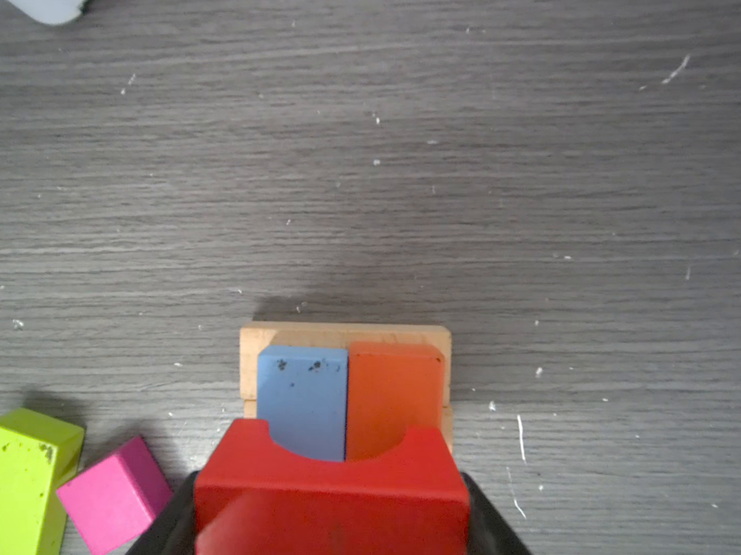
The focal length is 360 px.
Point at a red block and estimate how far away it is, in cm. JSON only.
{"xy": [310, 531], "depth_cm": 7.4}
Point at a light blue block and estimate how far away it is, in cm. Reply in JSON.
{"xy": [303, 374], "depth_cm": 11.2}
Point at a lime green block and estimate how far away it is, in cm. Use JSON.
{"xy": [31, 446], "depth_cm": 13.6}
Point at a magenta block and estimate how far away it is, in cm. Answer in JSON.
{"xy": [113, 500], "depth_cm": 13.5}
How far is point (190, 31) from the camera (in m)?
0.13
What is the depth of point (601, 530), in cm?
13.8
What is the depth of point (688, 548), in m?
0.14
